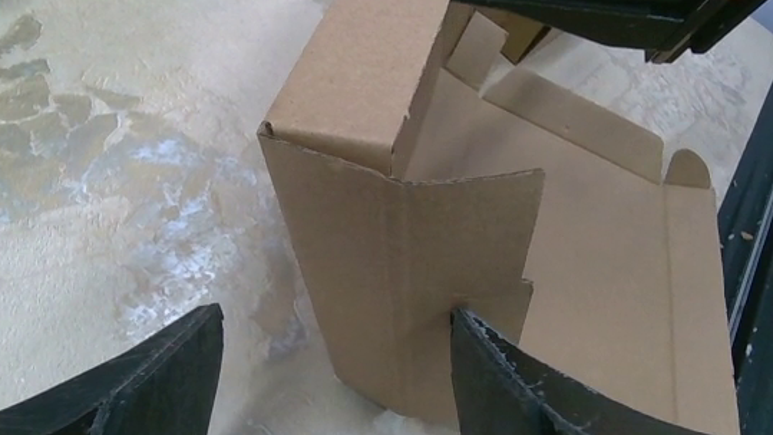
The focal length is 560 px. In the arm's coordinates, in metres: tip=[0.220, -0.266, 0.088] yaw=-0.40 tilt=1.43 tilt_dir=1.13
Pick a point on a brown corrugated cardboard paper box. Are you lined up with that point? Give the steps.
Brown corrugated cardboard paper box: at (438, 190)
Spot straight below the gripper: (285, 405)
Error right in the image ≈ 0.010 m
Error up in the image ≈ 0.012 m
Image right, in the arm's axes = (cos(yaw), sin(yaw)) = (cos(-0.40), sin(-0.40)) = (0.921, -0.389)
Image up, in the arm's axes = (-sin(yaw), cos(yaw)) = (0.389, 0.921)
Move = error right × image right + error up × image up = 0.010 × (0.921, -0.389) + 0.012 × (0.389, 0.921) = (0.014, 0.007) m
Target = tip + move = (0.220, -0.266) + (0.014, 0.007) = (0.234, -0.259) m
Distance to move = √(0.014² + 0.007²) = 0.016 m
Lined up (within 0.02 m)? 0.016 < 0.02, so yes
